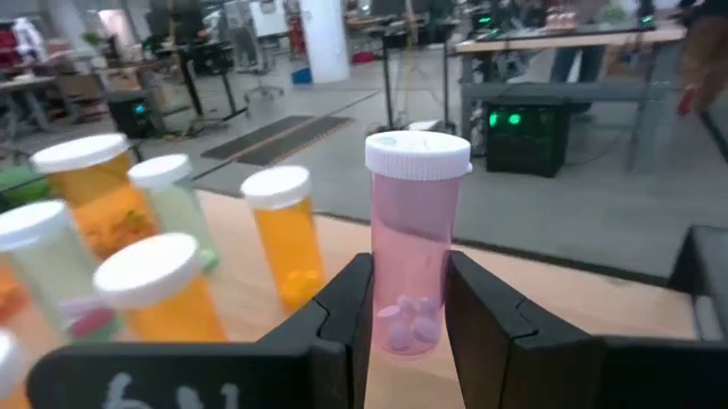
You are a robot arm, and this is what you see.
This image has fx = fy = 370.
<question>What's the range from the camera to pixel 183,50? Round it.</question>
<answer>436 centimeters</answer>
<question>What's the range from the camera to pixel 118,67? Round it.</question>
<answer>439 centimeters</answer>
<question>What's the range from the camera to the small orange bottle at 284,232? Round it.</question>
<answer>15 centimeters</answer>
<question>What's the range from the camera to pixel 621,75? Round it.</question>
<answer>236 centimeters</answer>
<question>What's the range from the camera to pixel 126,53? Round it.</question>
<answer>458 centimeters</answer>
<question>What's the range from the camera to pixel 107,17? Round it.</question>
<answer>449 centimeters</answer>
